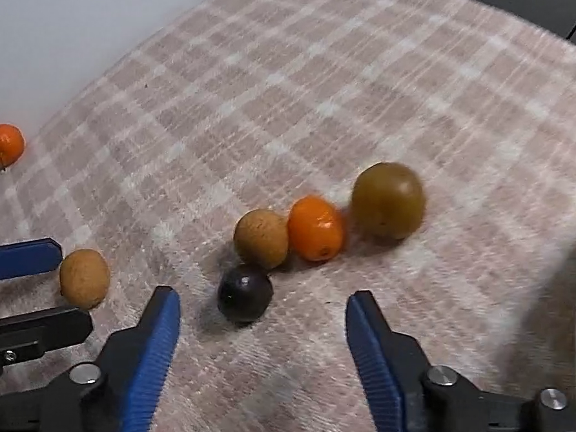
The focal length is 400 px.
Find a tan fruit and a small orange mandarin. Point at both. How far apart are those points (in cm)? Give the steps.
Tan fruit: at (261, 239), depth ≈ 16.4 cm
Small orange mandarin: at (316, 227), depth ≈ 16.4 cm
Difference across the image ≈ 2.3 cm
Depth difference = 16.4 - 16.4 = 0.0 cm
Distance = √(difference across the image² + depth difference²) = √(2.3² + 0.0²) = 2.3 cm
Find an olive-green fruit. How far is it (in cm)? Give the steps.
Pixel: (389, 200)
Opposite edges: (350, 198), (426, 207)
Span in the image = √((426 - 350)² + (207 - 198)²) = 77 px
Real span ≈ 3.2 cm
Depth = focal length × real span / span in the image = 400 × 3.2 / 77 = 16.6 cm
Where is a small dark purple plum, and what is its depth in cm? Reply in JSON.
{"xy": [245, 293], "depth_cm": 15.2}
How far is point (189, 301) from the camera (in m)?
0.178
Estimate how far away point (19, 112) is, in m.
0.310
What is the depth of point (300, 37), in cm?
27.2
